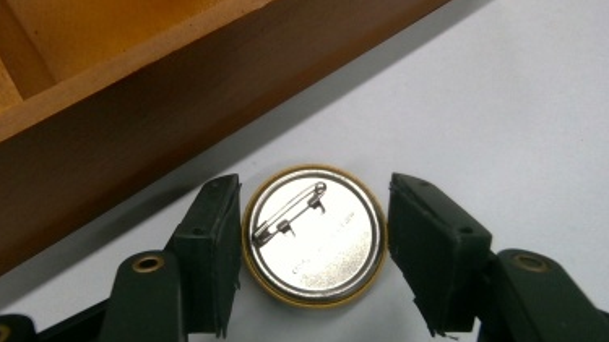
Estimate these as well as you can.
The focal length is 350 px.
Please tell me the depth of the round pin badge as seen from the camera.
about 9.3 cm

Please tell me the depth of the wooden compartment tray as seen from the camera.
about 7.9 cm

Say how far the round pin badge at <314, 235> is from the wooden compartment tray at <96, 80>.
about 6.4 cm

